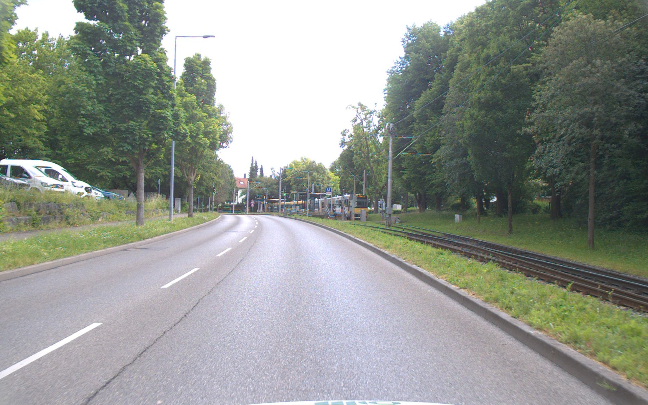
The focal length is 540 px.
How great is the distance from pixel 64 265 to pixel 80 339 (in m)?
7.70

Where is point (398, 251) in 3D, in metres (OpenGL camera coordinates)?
(1.95, -1.40, -15.42)

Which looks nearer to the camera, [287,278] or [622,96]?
[287,278]

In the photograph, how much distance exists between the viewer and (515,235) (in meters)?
32.3

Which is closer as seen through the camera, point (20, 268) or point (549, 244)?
point (20, 268)

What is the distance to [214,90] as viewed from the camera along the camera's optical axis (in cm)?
3720

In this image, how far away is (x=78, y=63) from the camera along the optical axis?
21701mm

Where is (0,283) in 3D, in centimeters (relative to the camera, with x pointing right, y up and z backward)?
(-612, -149, -1015)

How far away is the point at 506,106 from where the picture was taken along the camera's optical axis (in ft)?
104

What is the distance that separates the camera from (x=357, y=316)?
728 centimetres

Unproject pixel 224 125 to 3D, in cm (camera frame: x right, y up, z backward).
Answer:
(-741, 500, -3854)

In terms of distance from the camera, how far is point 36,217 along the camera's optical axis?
857 inches

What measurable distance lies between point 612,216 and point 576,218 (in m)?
3.55

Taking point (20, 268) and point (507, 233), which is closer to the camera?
point (20, 268)

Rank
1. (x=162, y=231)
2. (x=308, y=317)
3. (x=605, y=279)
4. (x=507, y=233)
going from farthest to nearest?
1. (x=507, y=233)
2. (x=162, y=231)
3. (x=605, y=279)
4. (x=308, y=317)

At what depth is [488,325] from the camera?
263 inches

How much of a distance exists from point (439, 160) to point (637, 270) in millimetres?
35622

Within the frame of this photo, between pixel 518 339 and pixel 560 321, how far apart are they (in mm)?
557

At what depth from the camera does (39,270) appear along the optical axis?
463 inches

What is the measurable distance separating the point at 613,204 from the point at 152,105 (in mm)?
23655

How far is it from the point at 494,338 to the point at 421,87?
57742 mm

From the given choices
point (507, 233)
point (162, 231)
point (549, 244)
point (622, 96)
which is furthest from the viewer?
point (507, 233)

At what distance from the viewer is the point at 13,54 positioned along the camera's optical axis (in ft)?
32.9
